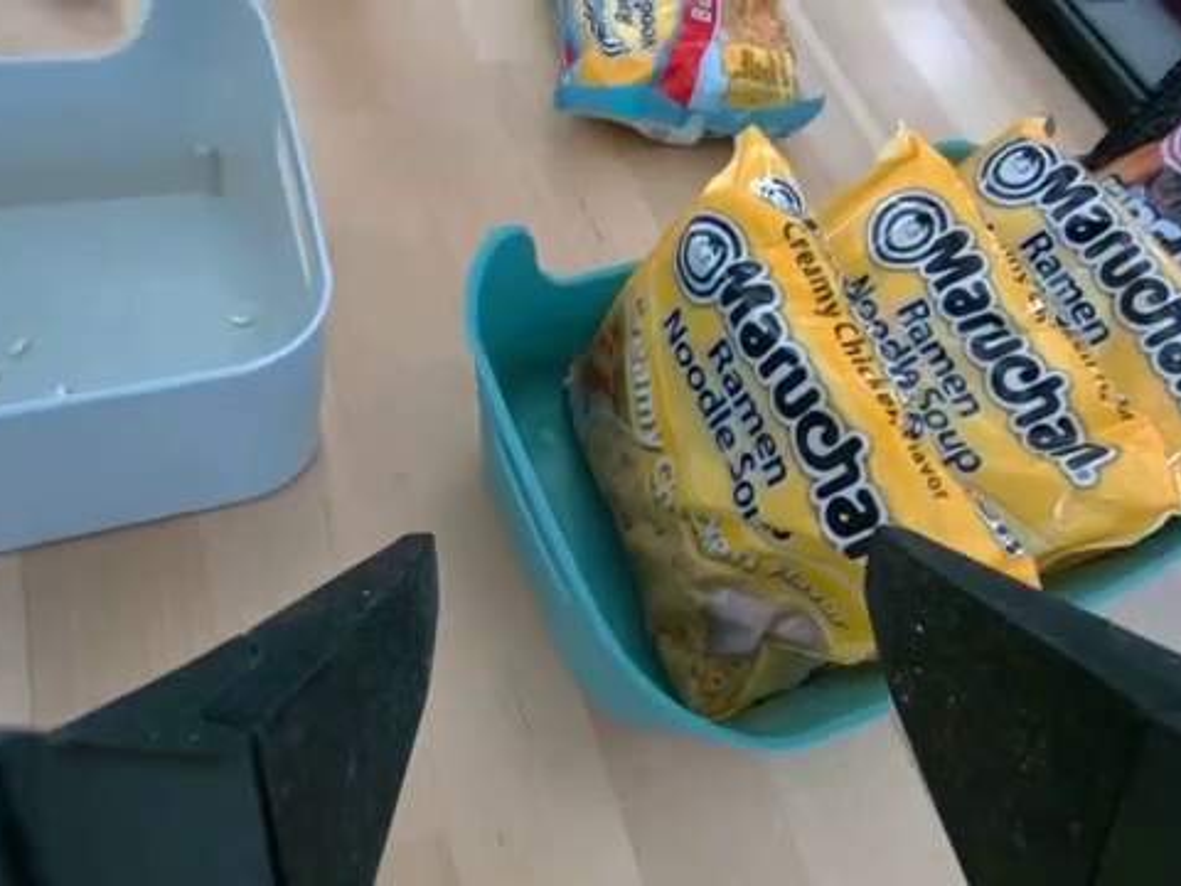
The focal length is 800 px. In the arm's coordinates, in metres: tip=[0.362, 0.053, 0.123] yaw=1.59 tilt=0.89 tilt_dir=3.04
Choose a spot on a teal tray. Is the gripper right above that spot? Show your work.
Teal tray: pixel (549, 530)
Where the gripper would land: (543, 746)
Error right in the picture ~ -0.007 m
Error up in the picture ~ 0.033 m
Picture right, in the arm's axes = (cos(yaw), sin(yaw)) = (cos(1.59), sin(1.59)) = (-0.019, 1.000)
Picture up, in the arm's axes = (-sin(yaw), cos(yaw)) = (-1.000, -0.019)
Move = error right * picture right + error up * picture up = -0.007 * (-0.019, 1.000) + 0.033 * (-1.000, -0.019) = (-0.033, -0.008) m
Goal = tip + move = (0.362, 0.053) + (-0.033, -0.008) = (0.329, 0.045) m
Distance to move = sqrt((-0.033)**2 + (-0.008)**2) = 0.034 m
Lined up (within 0.02 m)? 0.034 >= 0.02, so no
